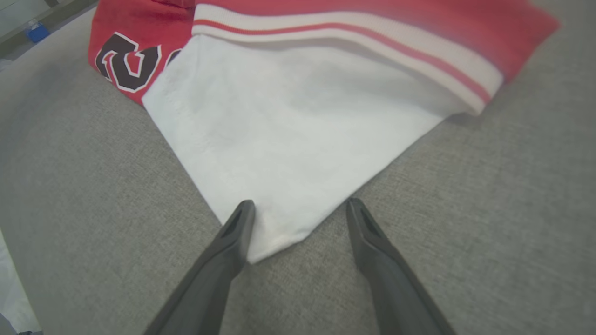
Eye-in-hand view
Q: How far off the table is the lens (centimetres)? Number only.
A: 8.9
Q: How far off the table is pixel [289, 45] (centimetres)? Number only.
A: 2.4
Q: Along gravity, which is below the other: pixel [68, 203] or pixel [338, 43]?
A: pixel [68, 203]
